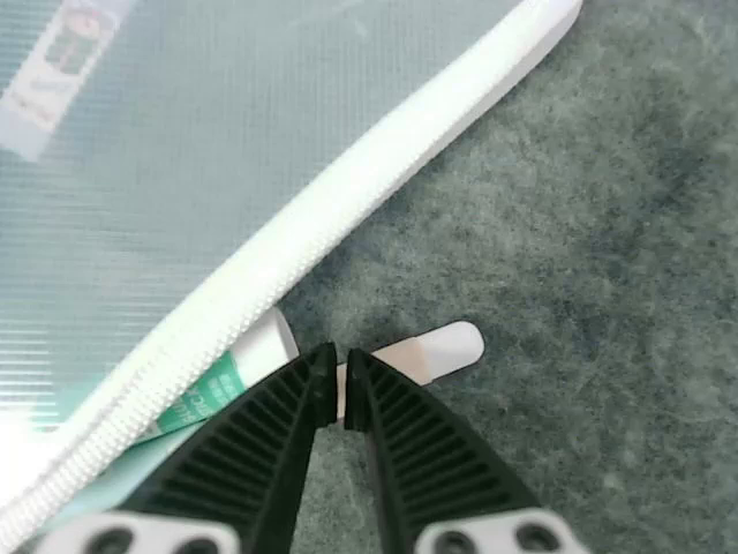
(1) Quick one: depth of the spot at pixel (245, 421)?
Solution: 9.9 cm.
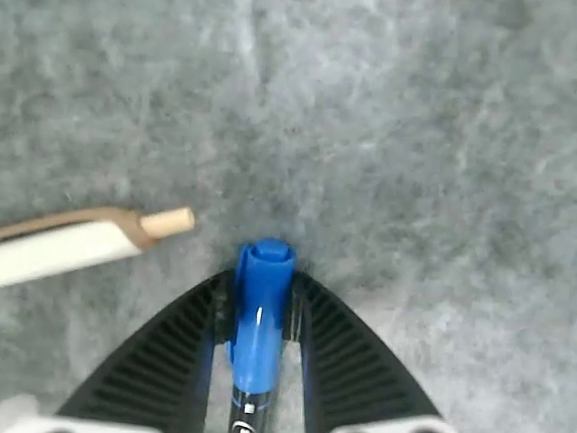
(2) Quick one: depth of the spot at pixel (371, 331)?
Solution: 10.2 cm.
